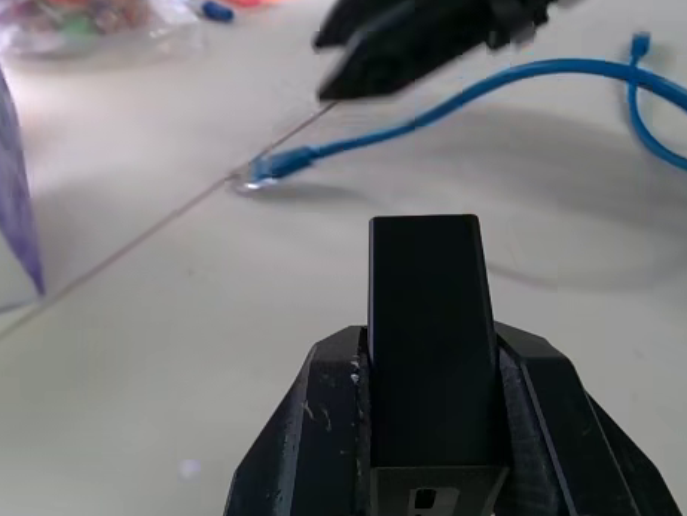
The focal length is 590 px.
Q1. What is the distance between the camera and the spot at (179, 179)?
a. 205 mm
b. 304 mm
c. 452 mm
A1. b. 304 mm

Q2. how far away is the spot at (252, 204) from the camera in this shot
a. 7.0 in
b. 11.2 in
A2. b. 11.2 in

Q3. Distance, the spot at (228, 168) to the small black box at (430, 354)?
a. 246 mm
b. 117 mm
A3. a. 246 mm

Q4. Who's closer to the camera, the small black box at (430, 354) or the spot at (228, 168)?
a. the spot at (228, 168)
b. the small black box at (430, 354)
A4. b. the small black box at (430, 354)

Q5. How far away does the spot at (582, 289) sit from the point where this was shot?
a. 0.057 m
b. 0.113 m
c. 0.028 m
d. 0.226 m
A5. d. 0.226 m

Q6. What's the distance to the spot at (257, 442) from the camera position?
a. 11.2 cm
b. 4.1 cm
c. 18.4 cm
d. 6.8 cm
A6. d. 6.8 cm

